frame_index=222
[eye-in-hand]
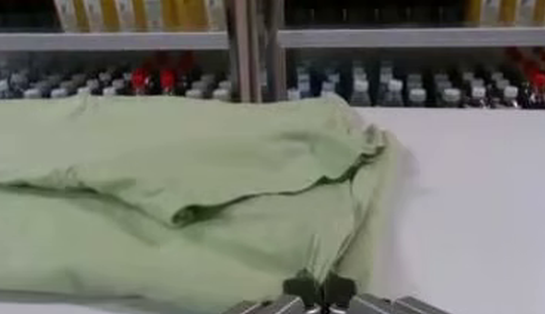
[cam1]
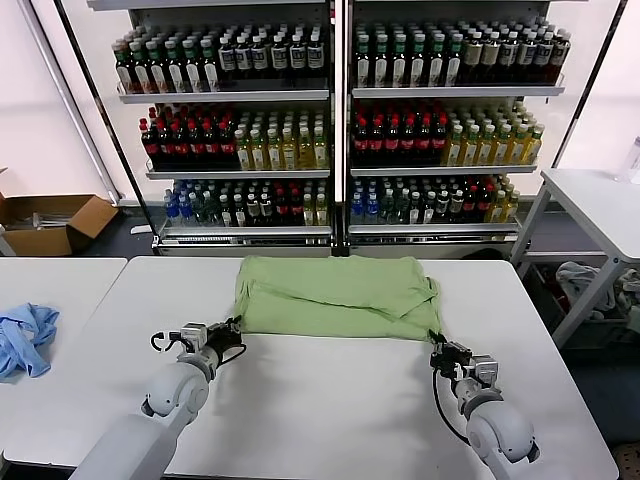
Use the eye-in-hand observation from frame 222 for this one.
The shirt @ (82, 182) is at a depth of 34.0 cm.
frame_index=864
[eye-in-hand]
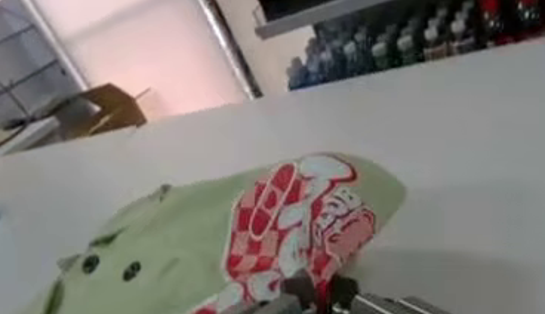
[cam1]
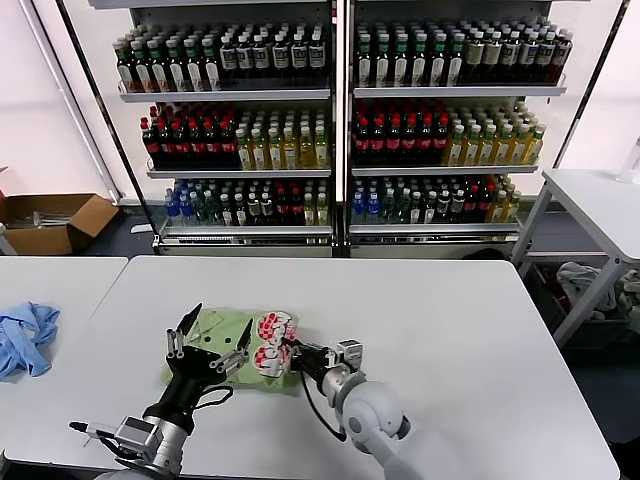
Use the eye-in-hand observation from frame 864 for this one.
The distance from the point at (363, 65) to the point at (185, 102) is 159.2 cm.
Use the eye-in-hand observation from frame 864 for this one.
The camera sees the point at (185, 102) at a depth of 274.8 cm.
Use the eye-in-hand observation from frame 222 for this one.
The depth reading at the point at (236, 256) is 27.5 cm.
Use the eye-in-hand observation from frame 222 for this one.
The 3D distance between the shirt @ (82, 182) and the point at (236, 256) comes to 13.1 cm.
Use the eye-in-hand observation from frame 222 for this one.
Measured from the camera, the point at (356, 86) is 117.8 cm away.
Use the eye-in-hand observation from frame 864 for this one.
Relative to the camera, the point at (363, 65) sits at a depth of 132.7 cm.
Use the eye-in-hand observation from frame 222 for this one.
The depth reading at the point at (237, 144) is 38.4 cm.
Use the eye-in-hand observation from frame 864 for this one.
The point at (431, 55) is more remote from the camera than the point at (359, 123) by 76.7 cm.
